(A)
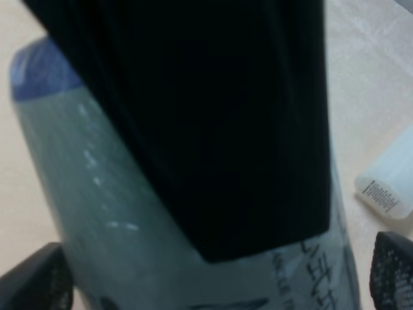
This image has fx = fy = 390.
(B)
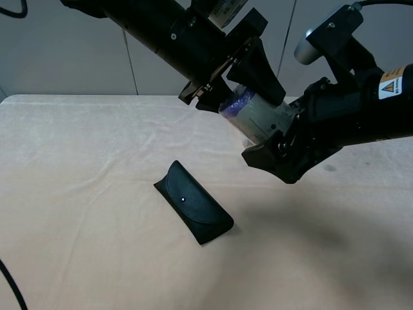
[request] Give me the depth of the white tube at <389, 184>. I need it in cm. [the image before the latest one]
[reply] 31.3
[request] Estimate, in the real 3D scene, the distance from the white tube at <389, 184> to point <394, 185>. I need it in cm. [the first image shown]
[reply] 0.4
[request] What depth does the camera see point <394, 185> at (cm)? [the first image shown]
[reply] 31.3
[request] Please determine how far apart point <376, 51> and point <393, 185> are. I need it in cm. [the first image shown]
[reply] 18.6
